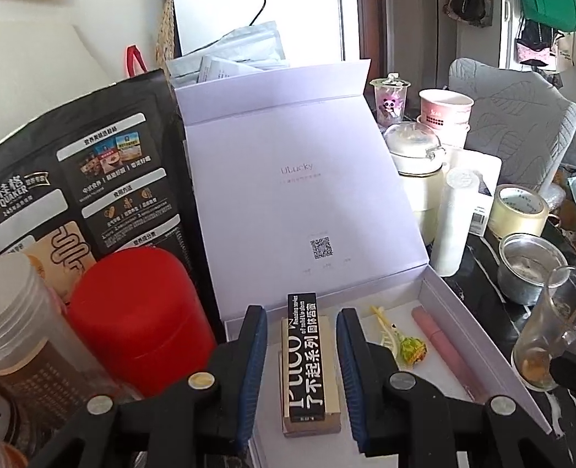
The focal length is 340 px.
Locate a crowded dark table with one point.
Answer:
[575,413]

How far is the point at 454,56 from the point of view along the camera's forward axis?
2268 mm

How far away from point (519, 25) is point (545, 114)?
1382mm

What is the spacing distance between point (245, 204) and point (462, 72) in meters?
0.730

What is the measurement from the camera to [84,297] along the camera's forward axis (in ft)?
0.694

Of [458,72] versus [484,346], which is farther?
[458,72]

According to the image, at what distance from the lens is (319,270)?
1.067ft

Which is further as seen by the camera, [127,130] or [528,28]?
[528,28]

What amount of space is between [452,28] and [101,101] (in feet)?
9.475

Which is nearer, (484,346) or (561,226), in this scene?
(484,346)

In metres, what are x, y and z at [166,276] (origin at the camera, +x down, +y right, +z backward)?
(0.030, -0.086, -0.227)

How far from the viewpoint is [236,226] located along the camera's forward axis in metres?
0.332

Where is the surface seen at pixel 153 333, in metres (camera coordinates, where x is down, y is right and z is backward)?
(0.065, -0.088, -0.203)

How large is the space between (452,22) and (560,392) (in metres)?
2.875

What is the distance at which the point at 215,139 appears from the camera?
14.20 inches

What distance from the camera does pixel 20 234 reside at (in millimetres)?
220

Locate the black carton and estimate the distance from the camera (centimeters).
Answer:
(308, 369), 23.8 centimeters

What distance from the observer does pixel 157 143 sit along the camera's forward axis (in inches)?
11.09

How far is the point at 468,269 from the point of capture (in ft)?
1.319
